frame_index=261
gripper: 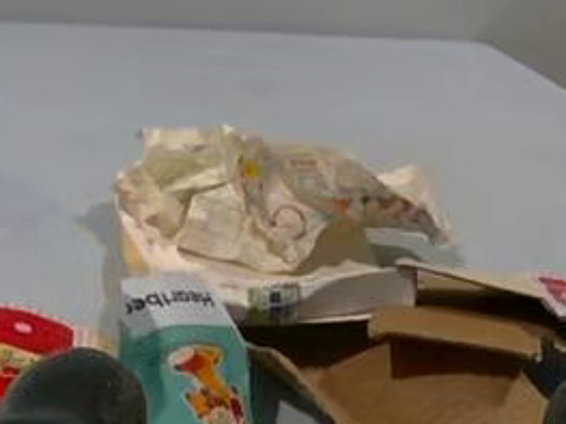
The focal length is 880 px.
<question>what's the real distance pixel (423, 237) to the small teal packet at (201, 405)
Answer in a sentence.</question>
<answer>The distance is about 21.2 cm.</answer>
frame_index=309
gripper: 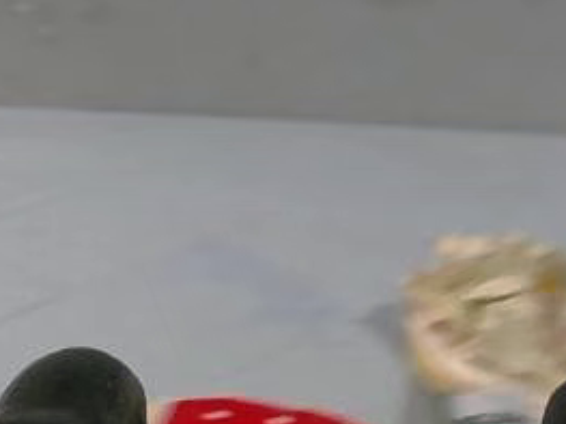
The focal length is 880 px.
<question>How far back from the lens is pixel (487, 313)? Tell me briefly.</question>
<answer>37.7 cm from the camera.</answer>
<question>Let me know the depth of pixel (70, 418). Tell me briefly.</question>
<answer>Looks like 7.9 cm.</answer>
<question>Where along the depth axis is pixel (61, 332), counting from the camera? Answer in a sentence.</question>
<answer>It's 38.1 cm away.</answer>
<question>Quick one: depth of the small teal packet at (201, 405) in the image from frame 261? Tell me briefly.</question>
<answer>24.8 cm or so.</answer>
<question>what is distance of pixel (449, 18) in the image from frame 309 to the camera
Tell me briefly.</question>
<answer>Roughly 87.7 cm from the viewpoint.</answer>
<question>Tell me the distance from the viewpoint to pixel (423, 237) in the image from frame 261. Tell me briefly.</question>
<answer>Depth: 43.4 cm.</answer>
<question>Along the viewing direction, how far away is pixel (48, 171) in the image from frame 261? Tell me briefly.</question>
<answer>Somewhere near 46.4 cm.</answer>
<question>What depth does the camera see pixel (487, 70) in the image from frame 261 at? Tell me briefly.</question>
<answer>85.1 cm.</answer>
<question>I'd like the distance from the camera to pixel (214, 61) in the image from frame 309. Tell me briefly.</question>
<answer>Roughly 87.8 cm from the viewpoint.</answer>
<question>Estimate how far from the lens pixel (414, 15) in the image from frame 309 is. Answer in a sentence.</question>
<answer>That's 87.7 cm.</answer>
